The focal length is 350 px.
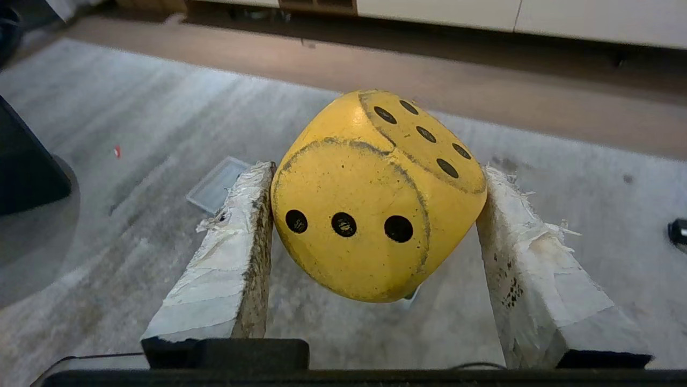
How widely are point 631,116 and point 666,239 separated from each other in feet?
1.396

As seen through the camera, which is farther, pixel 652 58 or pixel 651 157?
pixel 652 58

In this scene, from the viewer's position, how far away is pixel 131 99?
133.9cm

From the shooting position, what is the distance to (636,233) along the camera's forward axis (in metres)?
0.774

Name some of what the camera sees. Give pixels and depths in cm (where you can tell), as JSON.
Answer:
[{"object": "yellow die", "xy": [375, 199]}, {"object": "rug", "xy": [107, 134], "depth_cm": 121.3}]

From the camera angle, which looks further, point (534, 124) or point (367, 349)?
point (534, 124)

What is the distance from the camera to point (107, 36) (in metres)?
1.742

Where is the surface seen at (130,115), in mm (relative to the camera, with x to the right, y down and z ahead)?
(-794, -296, 1270)

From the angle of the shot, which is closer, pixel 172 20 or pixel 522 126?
pixel 522 126

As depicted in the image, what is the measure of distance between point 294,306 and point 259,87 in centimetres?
87.6

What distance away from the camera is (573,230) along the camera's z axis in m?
0.787

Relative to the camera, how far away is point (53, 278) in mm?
855

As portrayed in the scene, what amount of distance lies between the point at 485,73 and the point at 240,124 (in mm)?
868

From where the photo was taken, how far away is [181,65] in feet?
4.801

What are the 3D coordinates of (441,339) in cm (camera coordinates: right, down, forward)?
(18.9, 28.1, 67.1)

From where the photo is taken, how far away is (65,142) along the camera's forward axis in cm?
121.4

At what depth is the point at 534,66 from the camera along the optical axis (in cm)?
119.6

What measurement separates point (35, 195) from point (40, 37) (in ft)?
4.437
